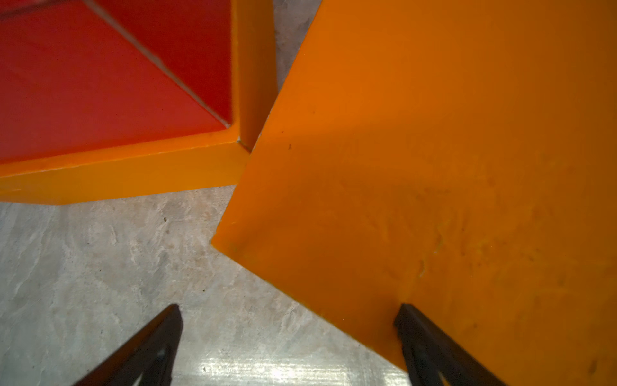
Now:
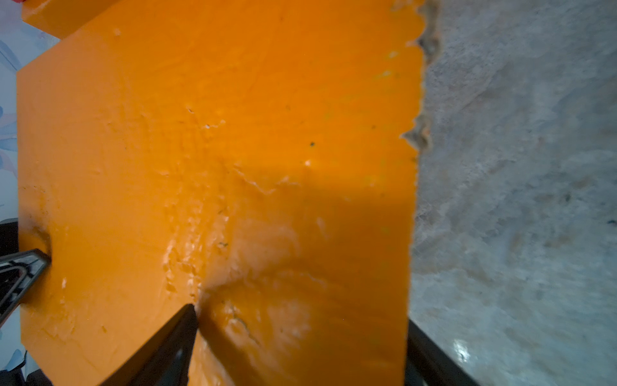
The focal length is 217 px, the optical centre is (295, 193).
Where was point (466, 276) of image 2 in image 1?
[326, 352]
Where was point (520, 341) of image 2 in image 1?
out of view
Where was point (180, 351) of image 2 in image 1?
on the gripper
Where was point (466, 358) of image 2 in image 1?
out of view
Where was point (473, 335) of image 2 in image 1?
out of view
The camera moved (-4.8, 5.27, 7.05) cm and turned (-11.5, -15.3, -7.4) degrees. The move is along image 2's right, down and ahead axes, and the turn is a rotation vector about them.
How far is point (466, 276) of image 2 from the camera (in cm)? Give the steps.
Same point in image 1: (326, 352)
Lens distortion: small, but non-square pixels can throw off triangulation
Estimated depth ≈ 15.2 cm
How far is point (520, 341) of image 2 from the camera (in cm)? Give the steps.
Same point in image 1: out of view, so can't triangulate
Estimated depth ≈ 14.0 cm
